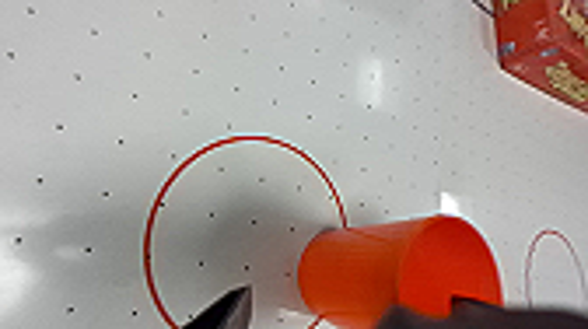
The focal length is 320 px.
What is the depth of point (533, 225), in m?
0.331
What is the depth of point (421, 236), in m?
0.172
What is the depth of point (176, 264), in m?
0.158
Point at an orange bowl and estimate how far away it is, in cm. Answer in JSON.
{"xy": [397, 271], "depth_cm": 12.3}
